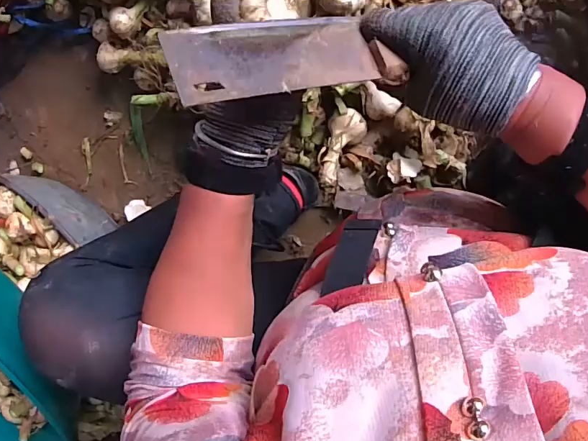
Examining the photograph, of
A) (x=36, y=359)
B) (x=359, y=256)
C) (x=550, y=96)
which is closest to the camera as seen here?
(x=550, y=96)

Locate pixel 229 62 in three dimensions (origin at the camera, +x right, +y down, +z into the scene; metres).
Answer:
(-0.037, -0.088, 0.236)

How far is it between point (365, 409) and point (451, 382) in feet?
0.140

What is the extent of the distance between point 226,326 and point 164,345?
51mm

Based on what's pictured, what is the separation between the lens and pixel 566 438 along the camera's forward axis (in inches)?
5.84

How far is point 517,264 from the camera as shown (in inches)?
9.60

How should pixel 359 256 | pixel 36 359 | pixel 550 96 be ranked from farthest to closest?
pixel 36 359 → pixel 359 256 → pixel 550 96

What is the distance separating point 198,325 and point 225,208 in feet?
0.296

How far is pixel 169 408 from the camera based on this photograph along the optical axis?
0.936 ft

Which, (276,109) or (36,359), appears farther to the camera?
(36,359)

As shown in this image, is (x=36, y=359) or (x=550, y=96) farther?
(x=36, y=359)

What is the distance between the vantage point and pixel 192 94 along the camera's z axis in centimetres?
22.2

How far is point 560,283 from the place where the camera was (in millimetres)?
219

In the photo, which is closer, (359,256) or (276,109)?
(276,109)

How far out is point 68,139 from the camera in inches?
30.02

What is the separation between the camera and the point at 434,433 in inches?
6.84

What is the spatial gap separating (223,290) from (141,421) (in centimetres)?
12.0

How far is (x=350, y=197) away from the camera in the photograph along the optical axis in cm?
69.5

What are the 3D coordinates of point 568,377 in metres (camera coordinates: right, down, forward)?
(0.129, 0.081, 0.173)

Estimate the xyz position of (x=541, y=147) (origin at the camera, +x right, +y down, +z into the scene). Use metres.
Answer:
(0.165, -0.043, 0.260)

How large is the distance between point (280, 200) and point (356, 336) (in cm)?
39.7

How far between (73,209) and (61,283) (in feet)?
1.162

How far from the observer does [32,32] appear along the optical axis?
670 mm
